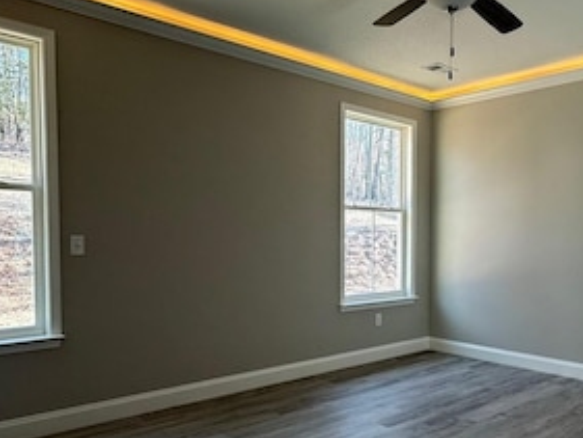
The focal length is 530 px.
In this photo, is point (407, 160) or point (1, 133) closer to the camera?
point (1, 133)

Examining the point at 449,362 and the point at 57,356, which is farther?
the point at 449,362

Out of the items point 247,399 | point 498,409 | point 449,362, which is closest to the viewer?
point 498,409

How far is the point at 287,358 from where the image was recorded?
4.71 m

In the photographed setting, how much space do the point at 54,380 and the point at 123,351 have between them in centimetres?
43

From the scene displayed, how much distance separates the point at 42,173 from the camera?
12.5ft

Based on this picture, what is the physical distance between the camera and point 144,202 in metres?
4.11

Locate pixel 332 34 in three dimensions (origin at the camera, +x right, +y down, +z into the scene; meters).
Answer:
(0.37, -1.39, 4.21)

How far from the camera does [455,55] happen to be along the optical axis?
4.40 meters

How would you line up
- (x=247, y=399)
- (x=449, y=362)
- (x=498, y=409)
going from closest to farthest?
1. (x=498, y=409)
2. (x=247, y=399)
3. (x=449, y=362)

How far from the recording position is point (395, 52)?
4.48 metres

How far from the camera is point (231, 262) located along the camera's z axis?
447 cm

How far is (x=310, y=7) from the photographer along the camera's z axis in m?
3.77

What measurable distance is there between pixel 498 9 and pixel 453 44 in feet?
4.65

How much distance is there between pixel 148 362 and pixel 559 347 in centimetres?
342

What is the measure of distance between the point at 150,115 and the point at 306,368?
240 centimetres

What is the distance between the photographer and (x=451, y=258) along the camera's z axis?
18.0 feet

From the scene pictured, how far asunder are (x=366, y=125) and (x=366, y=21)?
157 centimetres

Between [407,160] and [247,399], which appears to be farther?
[407,160]

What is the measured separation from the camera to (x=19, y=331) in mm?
3754

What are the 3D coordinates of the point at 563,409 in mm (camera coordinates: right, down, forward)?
(1986, 1396, 3473)

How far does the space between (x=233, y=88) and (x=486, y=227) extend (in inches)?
106

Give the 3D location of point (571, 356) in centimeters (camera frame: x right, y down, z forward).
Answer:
(252, 123, 429)
